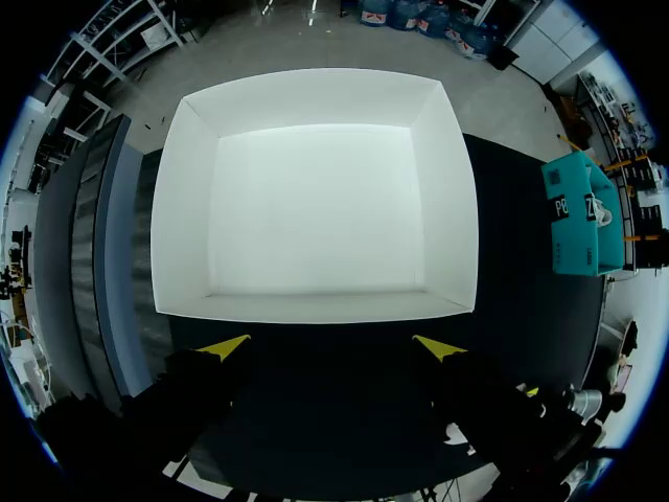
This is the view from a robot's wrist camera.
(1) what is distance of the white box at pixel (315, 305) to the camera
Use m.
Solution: 0.277 metres
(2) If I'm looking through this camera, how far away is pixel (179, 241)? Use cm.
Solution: 25.7 centimetres
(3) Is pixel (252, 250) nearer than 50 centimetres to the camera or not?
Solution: yep
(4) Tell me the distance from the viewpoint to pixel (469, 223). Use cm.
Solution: 21.5 centimetres
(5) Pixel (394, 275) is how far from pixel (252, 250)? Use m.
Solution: 0.234 metres
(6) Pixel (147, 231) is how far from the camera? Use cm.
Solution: 34.4 centimetres
